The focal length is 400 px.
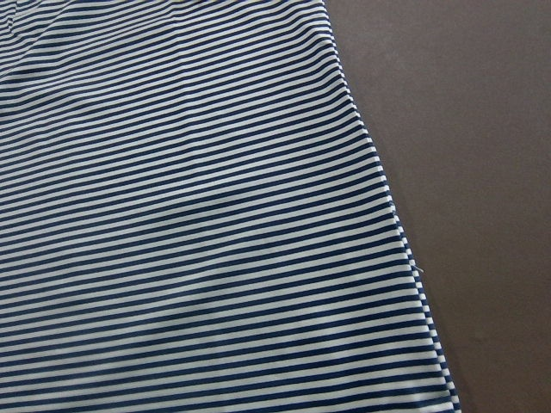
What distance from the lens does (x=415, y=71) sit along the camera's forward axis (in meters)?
0.253

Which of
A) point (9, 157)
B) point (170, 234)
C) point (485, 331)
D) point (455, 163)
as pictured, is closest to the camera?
point (485, 331)

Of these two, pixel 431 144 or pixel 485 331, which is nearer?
pixel 485 331

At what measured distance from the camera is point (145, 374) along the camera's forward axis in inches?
9.09

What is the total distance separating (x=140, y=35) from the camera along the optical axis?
30.7 cm

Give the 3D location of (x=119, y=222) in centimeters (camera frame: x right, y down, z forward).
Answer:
(-10.4, 1.1, 26.3)

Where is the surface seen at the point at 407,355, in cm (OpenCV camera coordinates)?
(6.7, 7.7, 20.4)

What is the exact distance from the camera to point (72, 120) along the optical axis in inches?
11.68

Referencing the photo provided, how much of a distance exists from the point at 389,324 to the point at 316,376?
4.8cm

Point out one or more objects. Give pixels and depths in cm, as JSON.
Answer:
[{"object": "shirt", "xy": [189, 215], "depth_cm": 25.4}]

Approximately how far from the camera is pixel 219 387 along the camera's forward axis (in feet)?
0.723

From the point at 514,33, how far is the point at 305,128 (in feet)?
0.467

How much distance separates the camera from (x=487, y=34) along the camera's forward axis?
9.83 inches

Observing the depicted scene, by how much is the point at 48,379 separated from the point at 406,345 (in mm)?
212

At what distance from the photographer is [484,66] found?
0.803 feet

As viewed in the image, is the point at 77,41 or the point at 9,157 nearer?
the point at 9,157

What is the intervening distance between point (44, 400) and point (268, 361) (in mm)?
141

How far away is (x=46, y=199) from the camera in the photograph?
280 mm
